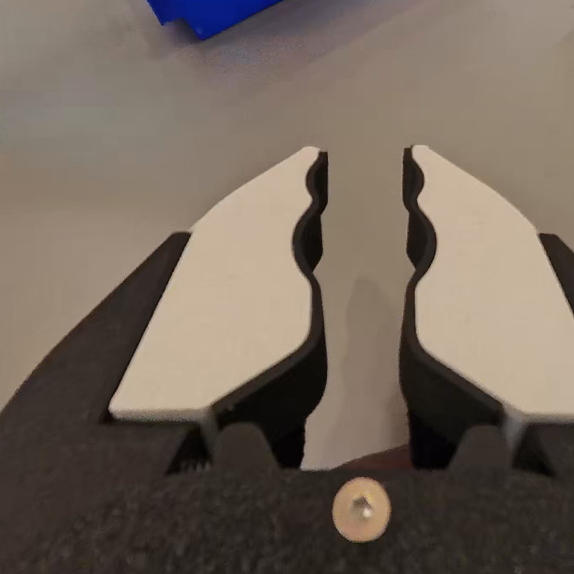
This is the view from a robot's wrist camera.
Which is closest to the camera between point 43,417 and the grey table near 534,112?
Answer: Going with point 43,417.
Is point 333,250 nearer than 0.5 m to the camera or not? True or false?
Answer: true
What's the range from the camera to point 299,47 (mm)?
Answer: The depth is 302 mm.
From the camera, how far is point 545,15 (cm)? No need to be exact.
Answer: It's 23 cm away.
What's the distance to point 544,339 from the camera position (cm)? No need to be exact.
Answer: It's 7 cm away.
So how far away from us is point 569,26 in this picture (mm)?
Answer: Depth: 223 mm.
